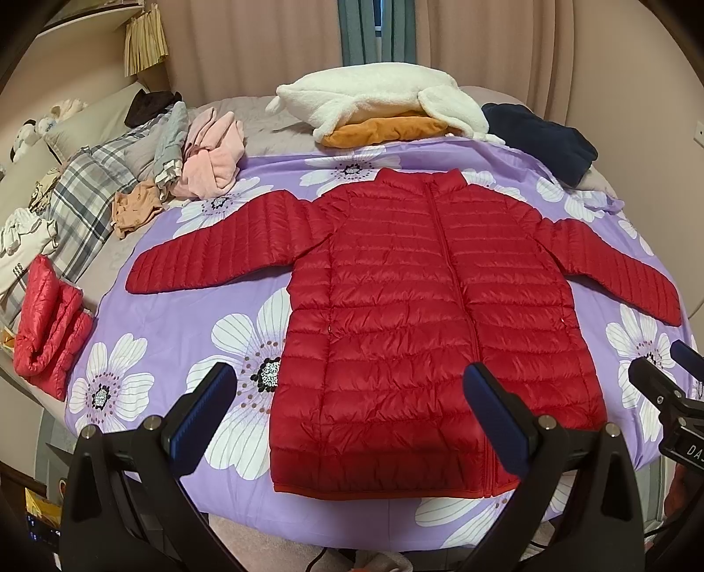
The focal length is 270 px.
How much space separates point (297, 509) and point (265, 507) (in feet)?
0.096

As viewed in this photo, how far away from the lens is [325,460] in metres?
0.191

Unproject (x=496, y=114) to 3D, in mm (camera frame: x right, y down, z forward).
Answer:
(354, -427, 499)

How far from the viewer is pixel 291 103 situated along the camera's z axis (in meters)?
0.492

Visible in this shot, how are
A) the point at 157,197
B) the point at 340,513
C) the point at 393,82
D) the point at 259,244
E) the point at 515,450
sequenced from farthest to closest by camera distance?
1. the point at 157,197
2. the point at 393,82
3. the point at 259,244
4. the point at 340,513
5. the point at 515,450

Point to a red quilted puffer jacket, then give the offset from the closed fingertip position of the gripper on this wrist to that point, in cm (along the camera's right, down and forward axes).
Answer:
(423, 308), offset (7.2, -1.4, 14.0)

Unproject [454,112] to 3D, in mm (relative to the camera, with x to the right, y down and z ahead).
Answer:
(234, -401, 497)

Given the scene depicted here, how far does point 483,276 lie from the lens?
30.0cm

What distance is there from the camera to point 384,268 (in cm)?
32.0

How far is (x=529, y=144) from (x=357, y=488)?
700 millimetres

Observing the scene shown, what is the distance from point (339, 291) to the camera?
303mm

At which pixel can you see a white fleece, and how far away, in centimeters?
(379,95), 47.5 centimeters

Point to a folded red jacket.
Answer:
(46, 335)

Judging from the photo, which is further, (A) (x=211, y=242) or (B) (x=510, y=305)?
(A) (x=211, y=242)

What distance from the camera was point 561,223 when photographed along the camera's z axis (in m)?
0.353

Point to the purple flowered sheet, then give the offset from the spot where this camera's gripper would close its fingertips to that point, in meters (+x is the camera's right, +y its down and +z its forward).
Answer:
(176, 335), offset (-0.233, 0.028, 0.174)

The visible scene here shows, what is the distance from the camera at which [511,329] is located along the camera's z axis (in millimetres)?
248

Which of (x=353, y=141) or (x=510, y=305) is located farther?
(x=353, y=141)

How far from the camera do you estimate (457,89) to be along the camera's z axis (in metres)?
0.531

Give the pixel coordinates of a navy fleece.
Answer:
(541,141)

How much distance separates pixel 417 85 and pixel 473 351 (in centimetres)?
57.5

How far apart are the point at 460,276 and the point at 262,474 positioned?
0.301m

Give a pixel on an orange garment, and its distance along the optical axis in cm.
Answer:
(383, 130), 50.0 cm
